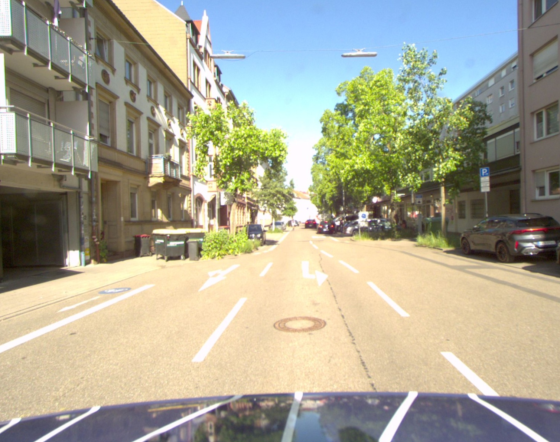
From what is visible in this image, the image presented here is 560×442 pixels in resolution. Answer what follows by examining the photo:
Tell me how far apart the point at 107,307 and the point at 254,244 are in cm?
1173

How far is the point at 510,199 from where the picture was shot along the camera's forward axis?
24.6 meters

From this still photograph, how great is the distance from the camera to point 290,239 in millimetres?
28974

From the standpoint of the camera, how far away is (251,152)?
16.3 meters

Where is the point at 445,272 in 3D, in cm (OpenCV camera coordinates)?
(503, 157, 992)

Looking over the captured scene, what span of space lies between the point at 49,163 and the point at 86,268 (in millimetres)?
4937

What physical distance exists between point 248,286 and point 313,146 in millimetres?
58127

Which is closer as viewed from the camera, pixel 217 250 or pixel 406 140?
pixel 217 250

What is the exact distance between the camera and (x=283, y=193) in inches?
1620

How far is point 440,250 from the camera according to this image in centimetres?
1605

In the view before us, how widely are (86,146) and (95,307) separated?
6.01m

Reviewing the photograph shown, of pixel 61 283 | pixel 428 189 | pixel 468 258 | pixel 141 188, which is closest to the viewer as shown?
pixel 61 283

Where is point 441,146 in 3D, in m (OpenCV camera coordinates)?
(8.75, -4.03, 17.76)

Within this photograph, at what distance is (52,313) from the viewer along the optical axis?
7297mm

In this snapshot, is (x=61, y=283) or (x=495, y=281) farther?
(x=61, y=283)

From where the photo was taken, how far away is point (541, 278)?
8801 millimetres

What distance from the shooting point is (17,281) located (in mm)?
10687

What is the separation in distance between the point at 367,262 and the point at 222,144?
900 centimetres

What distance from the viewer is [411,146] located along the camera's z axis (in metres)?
17.7

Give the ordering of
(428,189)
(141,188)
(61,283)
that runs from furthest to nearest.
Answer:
1. (428,189)
2. (141,188)
3. (61,283)

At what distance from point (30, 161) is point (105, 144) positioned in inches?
262

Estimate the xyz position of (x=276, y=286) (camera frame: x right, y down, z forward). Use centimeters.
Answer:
(-7, 168, 865)

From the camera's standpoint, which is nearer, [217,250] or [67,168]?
[67,168]
